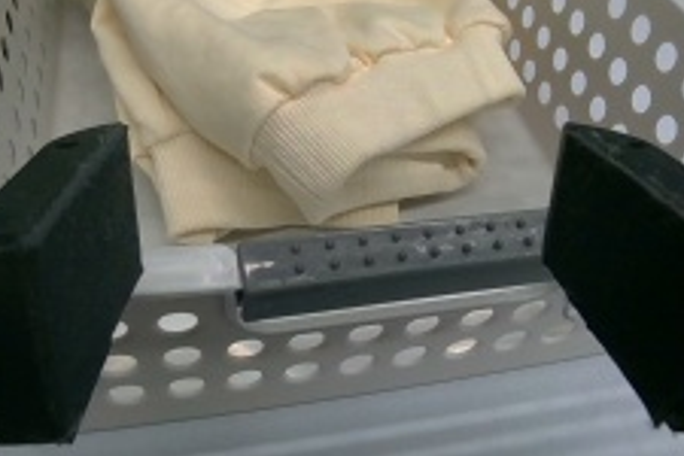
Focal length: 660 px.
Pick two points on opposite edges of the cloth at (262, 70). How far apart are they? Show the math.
Real size ~ 14.1 cm
Edge pixels: (98, 51), (508, 100)
Size in pixels = sqrt((508 - 98)**2 + (100 - 51)**2) = 413 px
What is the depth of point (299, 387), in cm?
17.8
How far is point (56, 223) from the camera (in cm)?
7.8
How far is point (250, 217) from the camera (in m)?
0.213
